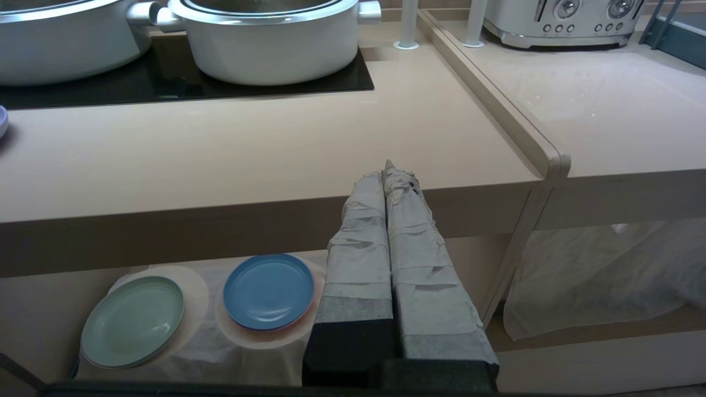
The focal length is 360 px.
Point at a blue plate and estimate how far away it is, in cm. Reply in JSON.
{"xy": [268, 290], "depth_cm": 76.8}
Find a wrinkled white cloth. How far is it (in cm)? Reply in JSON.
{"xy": [602, 274], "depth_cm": 75.7}
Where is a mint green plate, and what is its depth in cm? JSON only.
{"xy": [133, 320], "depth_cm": 71.5}
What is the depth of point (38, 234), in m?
0.372
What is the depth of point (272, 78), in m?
0.578
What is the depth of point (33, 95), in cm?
59.2
